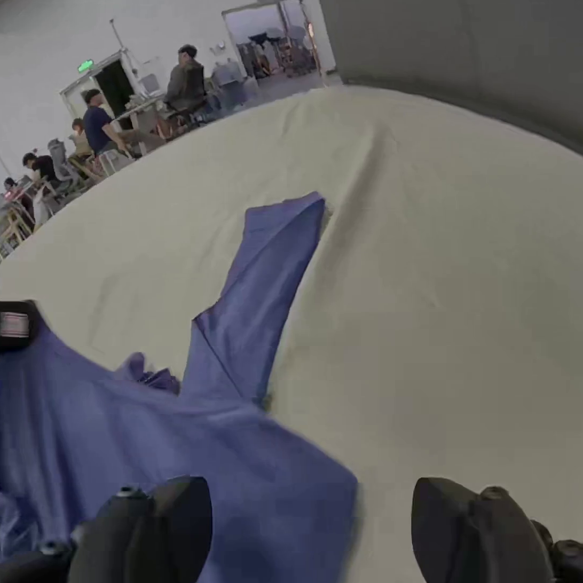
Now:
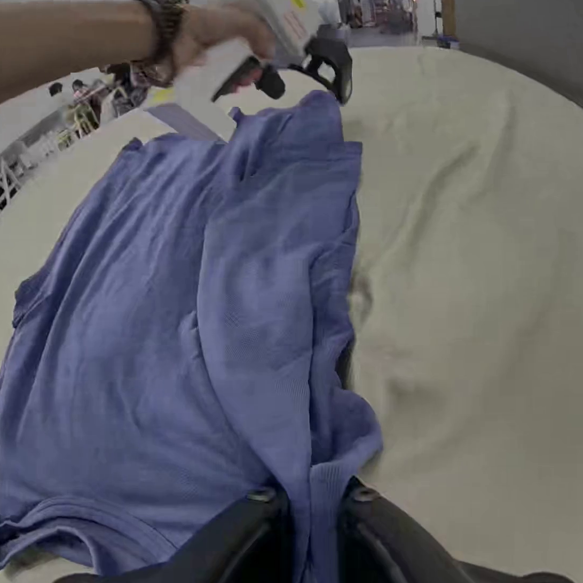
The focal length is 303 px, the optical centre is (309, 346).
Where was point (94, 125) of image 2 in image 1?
[30, 226]
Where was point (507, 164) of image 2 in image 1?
[339, 278]
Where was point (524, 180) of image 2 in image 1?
[358, 306]
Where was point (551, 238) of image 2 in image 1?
[377, 430]
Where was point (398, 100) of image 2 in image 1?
[236, 196]
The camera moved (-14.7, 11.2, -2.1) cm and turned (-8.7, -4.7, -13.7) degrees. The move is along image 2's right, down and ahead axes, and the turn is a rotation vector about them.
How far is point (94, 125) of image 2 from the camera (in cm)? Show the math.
Same point in image 1: (30, 226)
Lens distortion: too large to triangulate
Depth by eye ≈ 306.1 cm
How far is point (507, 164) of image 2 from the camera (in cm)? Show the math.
Same point in image 1: (339, 278)
Lens distortion: too large to triangulate
Depth by eye ≈ 23.0 cm
